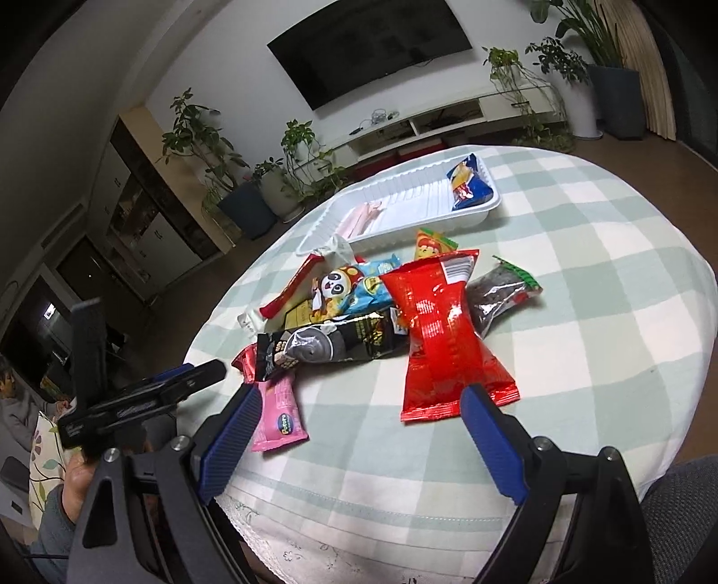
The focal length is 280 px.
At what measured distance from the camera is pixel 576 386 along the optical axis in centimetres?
12.7

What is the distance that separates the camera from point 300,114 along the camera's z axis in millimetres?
1893

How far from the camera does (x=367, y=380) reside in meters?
0.216

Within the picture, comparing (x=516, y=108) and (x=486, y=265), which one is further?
(x=516, y=108)

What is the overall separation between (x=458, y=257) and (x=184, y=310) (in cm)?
298.4

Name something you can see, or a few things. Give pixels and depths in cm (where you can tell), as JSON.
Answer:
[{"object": "tray", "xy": [314, 234], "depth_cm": 42.1}, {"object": "big red bag", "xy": [444, 342], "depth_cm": 15.5}, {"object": "pink packet", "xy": [278, 413], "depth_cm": 21.1}, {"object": "TV", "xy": [373, 50]}]

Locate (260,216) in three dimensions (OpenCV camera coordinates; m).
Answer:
(-0.964, -0.893, 2.410)

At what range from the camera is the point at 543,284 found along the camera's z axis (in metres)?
0.190

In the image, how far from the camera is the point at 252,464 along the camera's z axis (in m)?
0.202

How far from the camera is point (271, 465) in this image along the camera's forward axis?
195mm

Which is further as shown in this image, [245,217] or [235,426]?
[245,217]

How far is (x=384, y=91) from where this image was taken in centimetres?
165.2

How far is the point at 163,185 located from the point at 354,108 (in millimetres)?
2379

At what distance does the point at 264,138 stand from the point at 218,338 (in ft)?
8.063

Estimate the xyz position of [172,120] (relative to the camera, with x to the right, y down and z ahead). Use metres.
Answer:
(-2.153, -2.171, 2.009)

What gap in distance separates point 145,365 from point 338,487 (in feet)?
9.883

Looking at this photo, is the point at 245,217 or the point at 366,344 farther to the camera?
the point at 245,217

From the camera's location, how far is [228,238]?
292.9 cm
